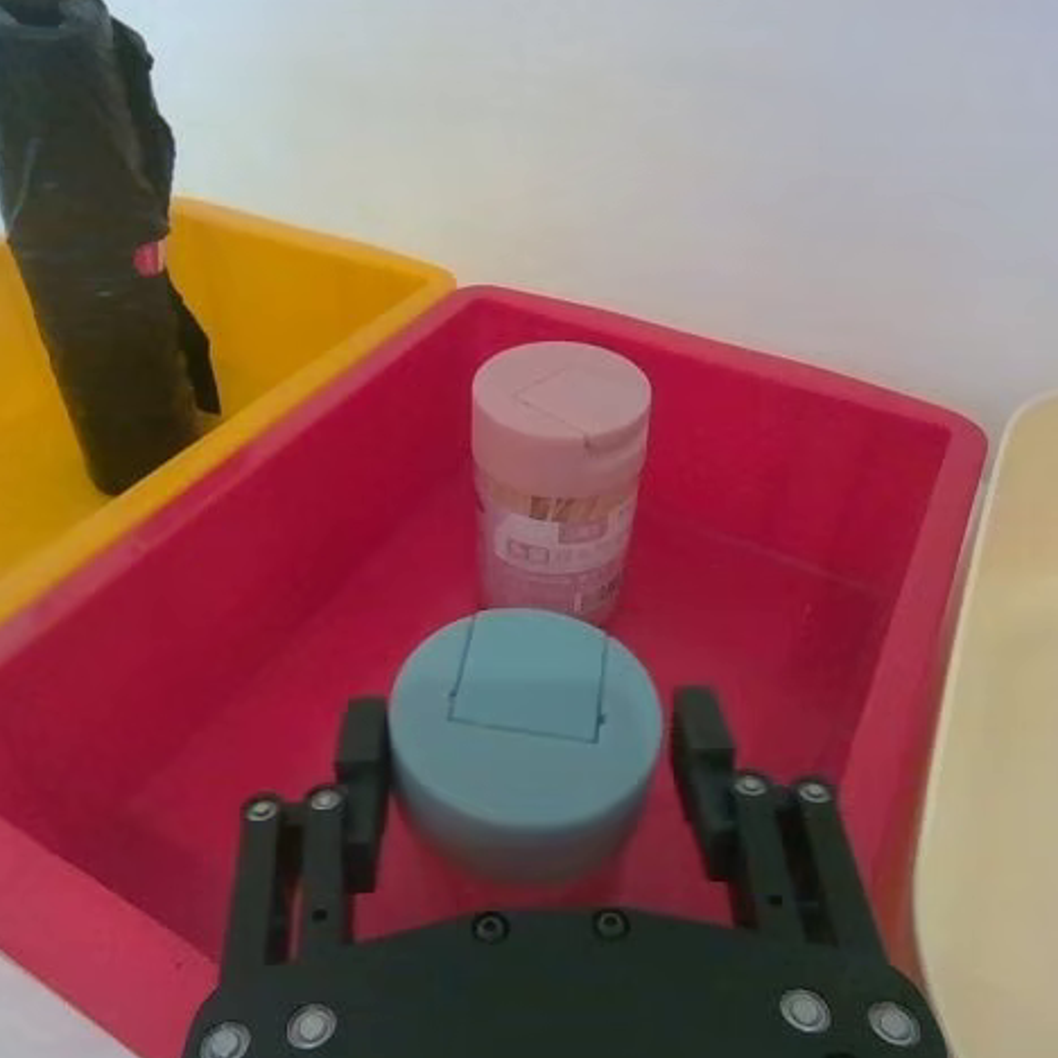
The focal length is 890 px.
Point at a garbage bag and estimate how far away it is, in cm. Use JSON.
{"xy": [57, 73], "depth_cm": 23.7}
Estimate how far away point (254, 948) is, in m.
0.121
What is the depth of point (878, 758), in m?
0.167
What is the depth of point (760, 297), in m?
0.364
